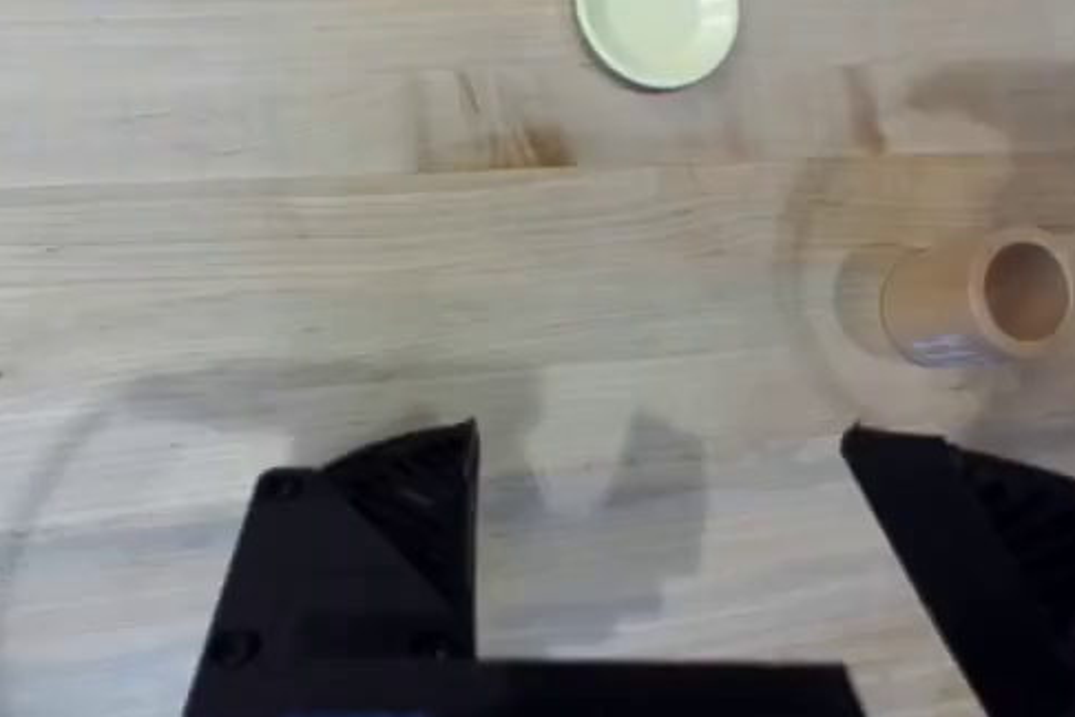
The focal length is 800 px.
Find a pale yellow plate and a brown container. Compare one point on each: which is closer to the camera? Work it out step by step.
Pale yellow plate: pixel (658, 25), depth ~ 38.0 cm
Brown container: pixel (978, 293), depth ~ 34.4 cm
Compare the depths: 34.4 < 38.0
Closer to the camera: brown container
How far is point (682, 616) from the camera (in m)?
0.376
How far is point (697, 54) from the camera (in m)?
0.379
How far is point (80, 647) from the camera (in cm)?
32.5
